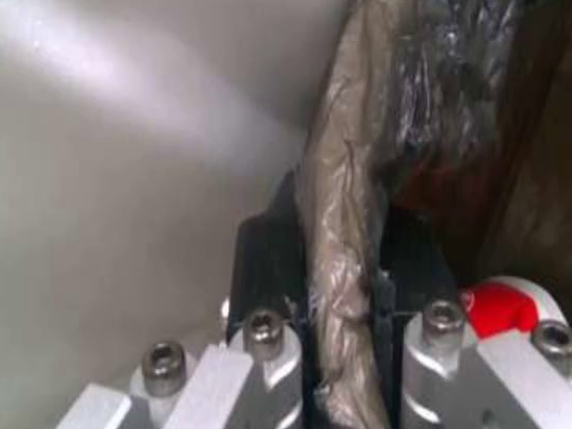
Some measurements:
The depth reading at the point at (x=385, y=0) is 12.7 centimetres.
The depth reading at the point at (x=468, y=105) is 14.3 centimetres.
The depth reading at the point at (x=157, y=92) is 15.1 centimetres.
